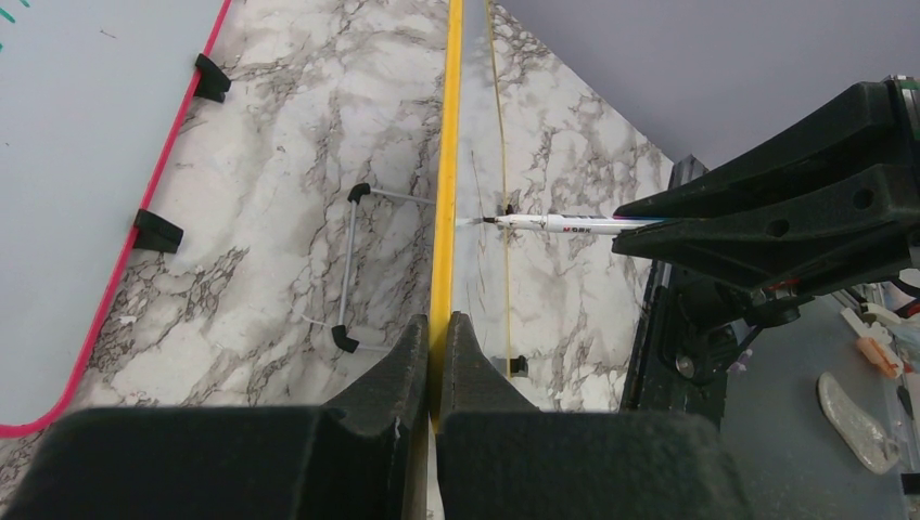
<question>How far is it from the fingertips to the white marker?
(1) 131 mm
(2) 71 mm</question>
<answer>1</answer>
